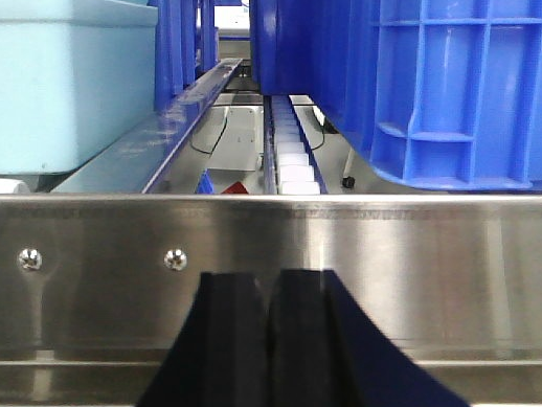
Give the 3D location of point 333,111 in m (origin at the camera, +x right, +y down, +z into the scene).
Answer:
(0.057, -0.084, 0.466)

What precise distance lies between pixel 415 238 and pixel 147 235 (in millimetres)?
109

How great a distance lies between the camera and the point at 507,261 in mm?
216

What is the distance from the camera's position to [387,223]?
0.695 ft

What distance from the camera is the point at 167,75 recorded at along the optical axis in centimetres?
52.3

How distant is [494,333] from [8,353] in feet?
0.656

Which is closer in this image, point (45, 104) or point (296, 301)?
point (296, 301)

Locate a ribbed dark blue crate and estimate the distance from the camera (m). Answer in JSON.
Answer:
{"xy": [463, 59], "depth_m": 0.247}

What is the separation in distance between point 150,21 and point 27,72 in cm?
19.6

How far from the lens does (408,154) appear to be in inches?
10.27

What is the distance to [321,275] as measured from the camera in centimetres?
10.9

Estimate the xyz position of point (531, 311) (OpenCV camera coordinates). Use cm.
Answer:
(10.7, 4.4, 22.0)

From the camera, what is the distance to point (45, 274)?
0.208m

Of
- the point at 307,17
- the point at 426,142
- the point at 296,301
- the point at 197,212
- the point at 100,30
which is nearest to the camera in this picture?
the point at 296,301

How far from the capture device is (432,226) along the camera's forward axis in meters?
0.213

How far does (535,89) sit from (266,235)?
14.7 cm

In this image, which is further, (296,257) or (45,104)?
(45,104)

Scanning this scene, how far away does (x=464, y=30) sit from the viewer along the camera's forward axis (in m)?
0.242
